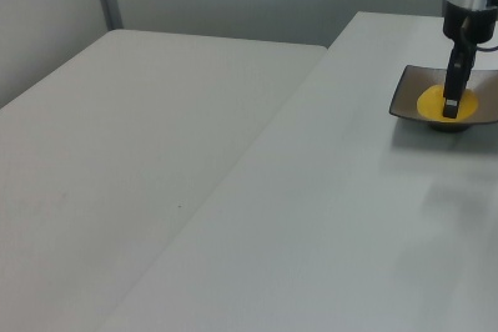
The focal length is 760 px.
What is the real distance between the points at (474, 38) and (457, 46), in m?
0.03
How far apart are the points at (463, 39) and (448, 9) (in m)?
0.05
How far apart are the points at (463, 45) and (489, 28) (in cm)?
4.4
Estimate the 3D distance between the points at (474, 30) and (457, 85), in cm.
8.1
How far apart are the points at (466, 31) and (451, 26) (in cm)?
2.4
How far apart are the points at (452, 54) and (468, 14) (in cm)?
6.2
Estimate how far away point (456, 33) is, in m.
1.10
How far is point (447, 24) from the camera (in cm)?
111.2
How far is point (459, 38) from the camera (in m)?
1.10
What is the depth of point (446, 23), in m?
1.11
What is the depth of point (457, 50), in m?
1.11
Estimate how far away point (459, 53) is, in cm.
111.8
